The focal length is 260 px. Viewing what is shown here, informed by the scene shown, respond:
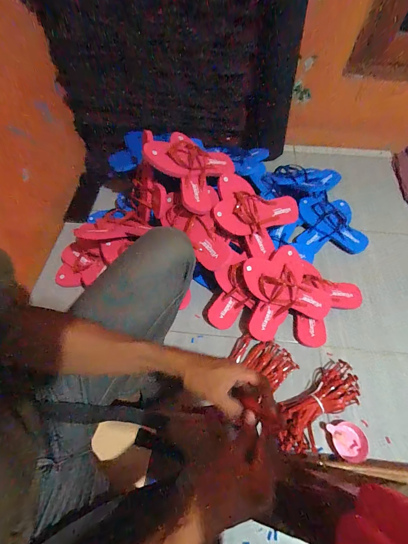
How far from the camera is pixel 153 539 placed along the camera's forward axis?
0.835ft

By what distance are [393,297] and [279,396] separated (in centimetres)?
44.8

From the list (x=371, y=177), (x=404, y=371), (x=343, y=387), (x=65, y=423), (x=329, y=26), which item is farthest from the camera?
(x=371, y=177)

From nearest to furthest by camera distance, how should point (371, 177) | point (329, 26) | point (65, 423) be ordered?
point (65, 423)
point (329, 26)
point (371, 177)

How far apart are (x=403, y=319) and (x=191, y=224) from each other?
63.2cm

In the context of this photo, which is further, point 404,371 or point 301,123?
point 301,123

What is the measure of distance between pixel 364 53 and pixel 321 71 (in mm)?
128

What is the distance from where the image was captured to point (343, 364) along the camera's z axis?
2.010 ft

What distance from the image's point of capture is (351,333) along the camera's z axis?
2.273ft

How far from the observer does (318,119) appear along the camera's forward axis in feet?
3.339

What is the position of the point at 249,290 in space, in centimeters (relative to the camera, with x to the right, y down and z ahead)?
(11.6, 4.7, 66.8)

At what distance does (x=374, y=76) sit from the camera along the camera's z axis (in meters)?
0.888

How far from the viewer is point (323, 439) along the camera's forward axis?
0.568m

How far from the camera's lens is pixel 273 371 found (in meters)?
0.619

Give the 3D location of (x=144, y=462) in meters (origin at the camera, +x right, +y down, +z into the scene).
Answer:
(-0.106, 0.340, 0.468)

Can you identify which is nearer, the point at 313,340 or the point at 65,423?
the point at 65,423

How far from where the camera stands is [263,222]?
668 mm

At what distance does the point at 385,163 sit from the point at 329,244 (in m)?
0.510

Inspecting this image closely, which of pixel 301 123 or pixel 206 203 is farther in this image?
pixel 301 123

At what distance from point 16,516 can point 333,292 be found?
28.58 inches

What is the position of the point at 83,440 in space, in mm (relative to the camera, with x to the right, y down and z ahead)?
(-171, 238, 371)

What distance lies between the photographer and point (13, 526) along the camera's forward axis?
0.289m

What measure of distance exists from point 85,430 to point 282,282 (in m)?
0.484
